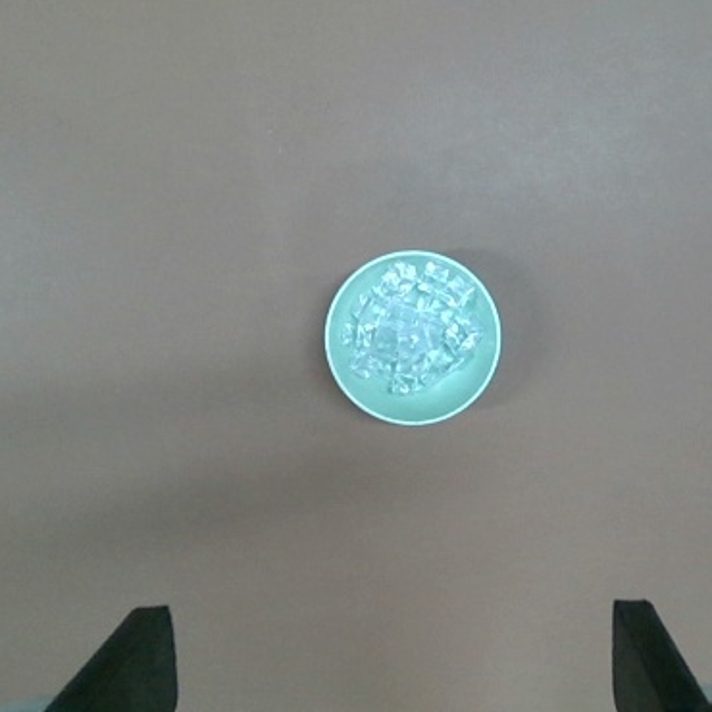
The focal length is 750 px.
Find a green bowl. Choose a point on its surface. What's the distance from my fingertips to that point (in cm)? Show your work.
Where the fingertips would meet: pixel (394, 616), depth ≈ 16.4 cm
Green bowl: pixel (441, 401), depth ≈ 59.6 cm
Ahead = object depth - fingertip depth = 59.6 - 16.4 = 43.2 cm
Right of the fingertips ≈ 1.0 cm
Down from the fingertips ≈ -1.5 cm
Straight-line distance = √(ahead² + right² + down²) = √(43.2² + 1.0² + (-1.5)²) = 43.2 cm
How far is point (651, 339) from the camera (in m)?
0.62
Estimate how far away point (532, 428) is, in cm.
63.4
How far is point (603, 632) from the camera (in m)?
0.66
